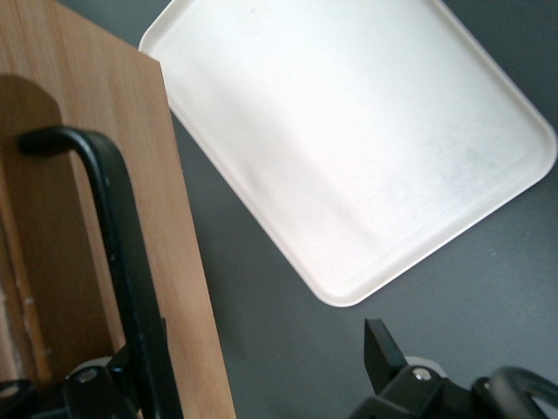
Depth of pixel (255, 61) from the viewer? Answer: 36.6cm
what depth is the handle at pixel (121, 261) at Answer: 10.6cm
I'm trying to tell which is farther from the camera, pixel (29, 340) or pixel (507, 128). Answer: pixel (507, 128)
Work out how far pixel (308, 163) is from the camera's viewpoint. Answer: 36.5cm
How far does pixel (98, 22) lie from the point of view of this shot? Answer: 40.9cm
